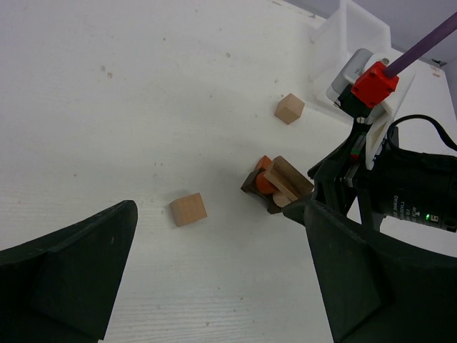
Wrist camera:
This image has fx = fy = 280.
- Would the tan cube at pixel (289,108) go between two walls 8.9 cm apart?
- yes
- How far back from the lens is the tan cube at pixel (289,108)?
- 42.1 cm
